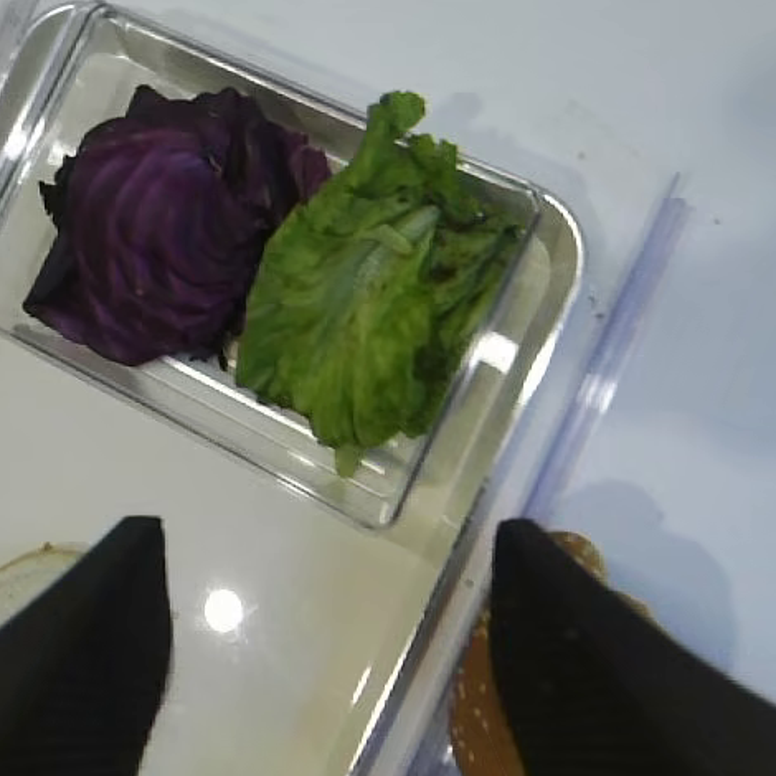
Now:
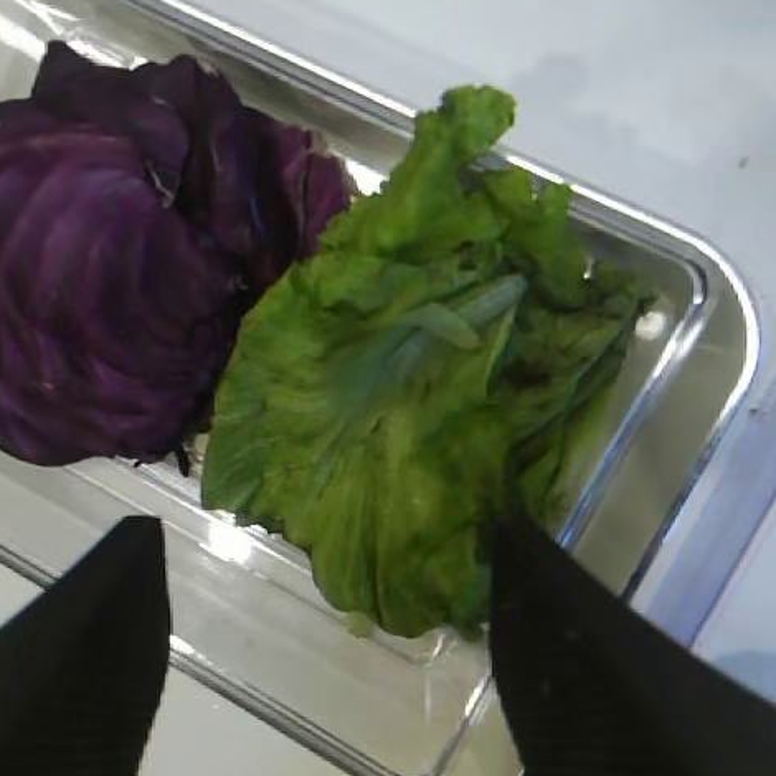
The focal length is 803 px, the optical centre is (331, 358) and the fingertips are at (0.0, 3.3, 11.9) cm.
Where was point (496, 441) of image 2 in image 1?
[425, 312]
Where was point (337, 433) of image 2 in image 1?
[326, 322]
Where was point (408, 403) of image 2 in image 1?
[371, 299]
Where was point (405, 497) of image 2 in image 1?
[371, 359]
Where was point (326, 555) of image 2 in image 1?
[320, 410]
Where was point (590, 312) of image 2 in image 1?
[478, 229]
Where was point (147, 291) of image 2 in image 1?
[206, 228]
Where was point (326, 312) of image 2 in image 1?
[318, 234]
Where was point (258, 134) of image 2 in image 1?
[274, 137]
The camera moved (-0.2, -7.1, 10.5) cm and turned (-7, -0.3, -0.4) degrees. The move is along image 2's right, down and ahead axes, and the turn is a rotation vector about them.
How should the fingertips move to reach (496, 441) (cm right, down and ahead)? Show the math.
Same point in image 1: (425, 312)
Lens distortion: small
With the camera's turn undone = (425, 312) rotated by (7, 0.3, 0.4) degrees = (431, 213)
Shift in y = 213 - 441 = -228 px
Pixels from centre = 213 - 358 = -145 px
Depth = (focal length * move down - pixels from centre * move ahead) / shift = (803 * (-7.1) - (-145) * 10.5) / (-228) = (-5701.3 - (-1522.5)) / (-228) = -4178.8 / (-228) = 18.3 cm
Right of the camera = (x - centre x) * depth / focal length = (496 - 331) * 18.3 / 803 = 3.8 cm
Down from the camera = (y - centre y) * depth / focal length = (441 - 358) * 18.3 / 803 = 1.9 cm
From the fingertips = (right, down, depth) - fingertips = (3.8, 1.9, 18.3) - (0.0, 3.3, 11.9) = (3.8, -1.4, 6.4) cm
Between the fingers? no
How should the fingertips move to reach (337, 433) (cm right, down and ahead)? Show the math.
Same point in image 1: (326, 322)
Lens distortion: small
With the camera's turn undone = (326, 322) rotated by (7, 0.3, 0.4) degrees = (331, 223)
Shift in y = 223 - 433 = -210 px
Pixels from centre = 223 - 358 = -135 px
Depth = (focal length * move down - pixels from centre * move ahead) / shift = (803 * (-7.1) - (-135) * 10.5) / (-210) = (-5701.3 - (-1417.5)) / (-210) = -4283.8 / (-210) = 20.4 cm
Right of the camera = (x - centre x) * depth / focal length = (337 - 331) * 20.4 / 803 = 0.2 cm
Down from the camera = (y - centre y) * depth / focal length = (433 - 358) * 20.4 / 803 = 1.9 cm
From the fingertips = (right, down, depth) - fingertips = (0.2, 1.9, 20.4) - (0.0, 3.3, 11.9) = (0.2, -1.4, 8.5) cm
Between the fingers? no
